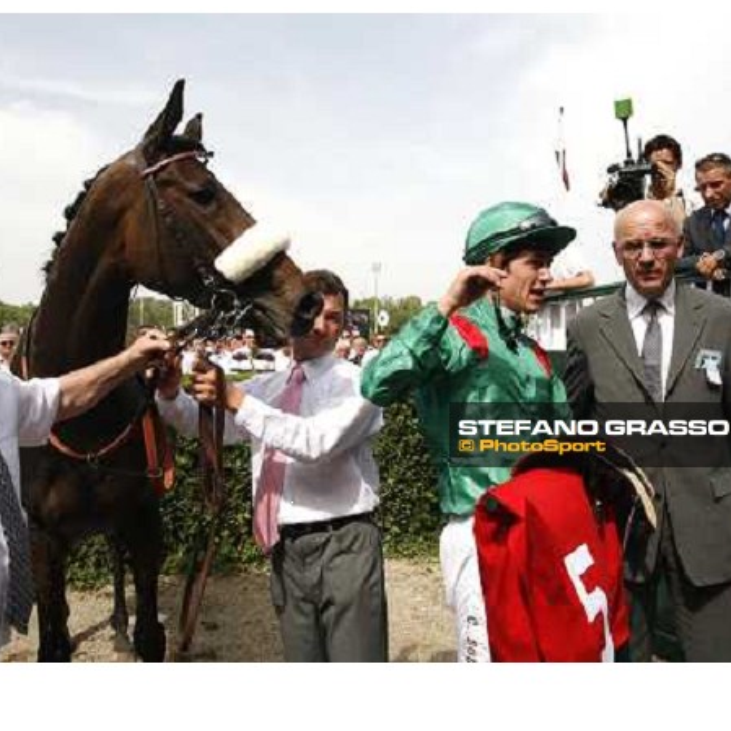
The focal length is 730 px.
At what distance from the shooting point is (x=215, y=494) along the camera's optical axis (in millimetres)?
2530

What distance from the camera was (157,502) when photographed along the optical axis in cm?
330

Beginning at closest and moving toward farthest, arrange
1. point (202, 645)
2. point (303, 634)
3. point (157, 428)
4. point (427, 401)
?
point (427, 401) → point (303, 634) → point (157, 428) → point (202, 645)

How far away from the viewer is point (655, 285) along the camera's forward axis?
7.32 feet

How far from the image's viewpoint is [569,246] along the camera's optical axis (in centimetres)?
231

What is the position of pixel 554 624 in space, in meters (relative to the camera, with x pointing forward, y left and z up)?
(1.96, -0.49, -0.68)

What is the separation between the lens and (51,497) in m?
3.04

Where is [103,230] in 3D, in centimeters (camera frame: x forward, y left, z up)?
(287, 104, 54)

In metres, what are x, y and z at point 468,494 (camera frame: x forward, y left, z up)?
(2.05, -0.28, -0.36)

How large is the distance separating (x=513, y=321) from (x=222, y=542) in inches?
174

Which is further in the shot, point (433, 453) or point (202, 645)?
point (202, 645)

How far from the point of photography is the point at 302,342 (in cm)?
258

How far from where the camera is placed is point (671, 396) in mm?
2240

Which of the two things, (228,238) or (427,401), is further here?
(228,238)

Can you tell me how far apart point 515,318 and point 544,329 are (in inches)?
24.8

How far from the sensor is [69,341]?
2933 mm

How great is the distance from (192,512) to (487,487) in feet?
12.9

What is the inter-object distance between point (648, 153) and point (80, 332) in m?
2.25

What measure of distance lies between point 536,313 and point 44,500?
2155 mm

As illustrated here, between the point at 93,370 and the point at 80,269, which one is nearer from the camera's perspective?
the point at 93,370

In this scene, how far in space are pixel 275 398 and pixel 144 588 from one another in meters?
1.27

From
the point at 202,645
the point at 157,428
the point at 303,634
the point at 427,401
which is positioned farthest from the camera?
the point at 202,645

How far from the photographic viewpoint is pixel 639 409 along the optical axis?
2251 millimetres
